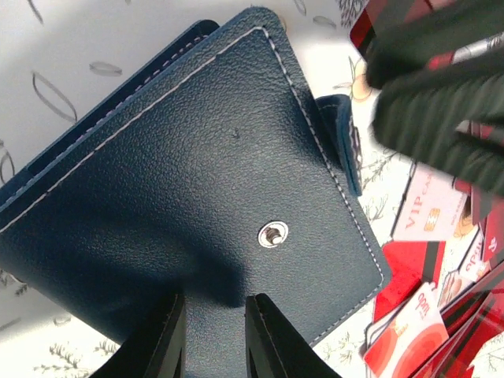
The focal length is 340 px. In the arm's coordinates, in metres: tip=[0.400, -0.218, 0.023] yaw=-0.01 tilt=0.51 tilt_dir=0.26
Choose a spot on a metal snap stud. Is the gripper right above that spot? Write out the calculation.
Metal snap stud: at (272, 236)
Spot straight below the gripper: (215, 309)
Gap right in the picture ≈ 0.015 m
Gap up in the picture ≈ 0.021 m
Picture right, in the arm's axes = (cos(yaw), sin(yaw)) = (cos(-0.01), sin(-0.01)) = (1.000, -0.010)
Picture up, in the arm's axes = (-sin(yaw), cos(yaw)) = (0.010, 1.000)
Move = gap right * picture right + gap up * picture up = 0.015 * (1.000, -0.010) + 0.021 * (0.010, 1.000) = (0.015, 0.021) m
Goal = tip + move = (0.400, -0.218) + (0.015, 0.021) = (0.415, -0.197) m
Distance to move = sqrt(0.015^2 + 0.021^2) = 0.026 m
Lined up (within 0.02 m)? 0.026 >= 0.02, so no
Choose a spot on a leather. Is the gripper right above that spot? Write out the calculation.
Leather: at (126, 220)
Spot straight below the gripper: (215, 309)
Gap right in the picture ≈ -0.022 m
Gap up in the picture ≈ 0.033 m
Picture right, in the arm's axes = (cos(yaw), sin(yaw)) = (cos(-0.01), sin(-0.01)) = (1.000, -0.010)
Picture up, in the arm's axes = (-sin(yaw), cos(yaw)) = (0.010, 1.000)
Move = gap right * picture right + gap up * picture up = -0.022 * (1.000, -0.010) + 0.033 * (0.010, 1.000) = (-0.022, 0.033) m
Goal = tip + move = (0.400, -0.218) + (-0.022, 0.033) = (0.378, -0.185) m
Distance to move = sqrt((-0.022)^2 + 0.033^2) = 0.040 m
Lined up (within 0.02 m)? 0.040 >= 0.02, so no
